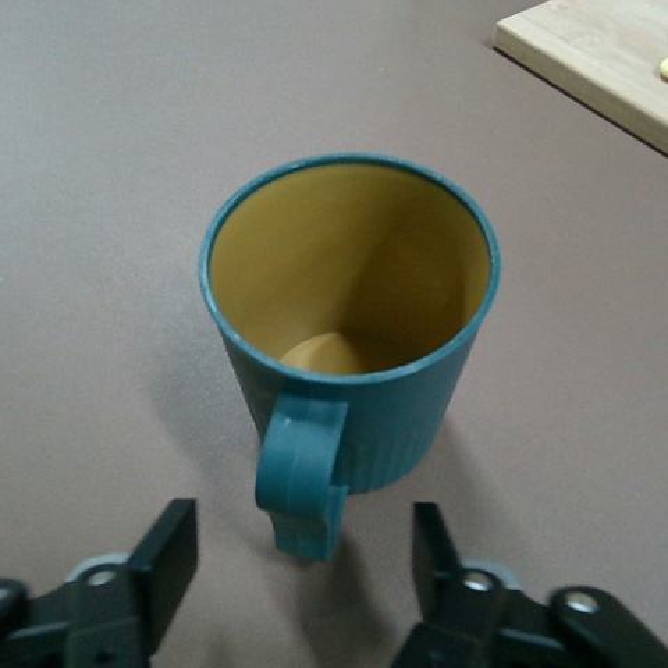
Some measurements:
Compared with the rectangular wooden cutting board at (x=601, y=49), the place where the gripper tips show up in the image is lower.
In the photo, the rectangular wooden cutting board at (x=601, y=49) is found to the right of the gripper.
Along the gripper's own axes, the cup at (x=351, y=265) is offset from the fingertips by 2 centimetres to the right, 9 centimetres up and 5 centimetres forward.
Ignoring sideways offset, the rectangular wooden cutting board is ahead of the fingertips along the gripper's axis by 21 centimetres.
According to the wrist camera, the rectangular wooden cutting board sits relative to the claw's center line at 24 centimetres up.
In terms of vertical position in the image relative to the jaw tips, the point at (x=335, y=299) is further up.
